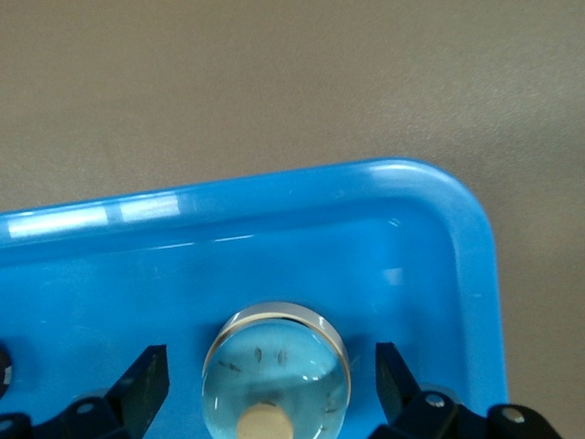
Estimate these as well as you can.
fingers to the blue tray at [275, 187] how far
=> It's 8.2 centimetres.
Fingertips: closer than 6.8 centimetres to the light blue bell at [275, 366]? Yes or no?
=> yes
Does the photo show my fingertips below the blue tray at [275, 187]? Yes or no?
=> Yes.
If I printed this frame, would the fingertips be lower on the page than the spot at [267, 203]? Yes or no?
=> Yes.
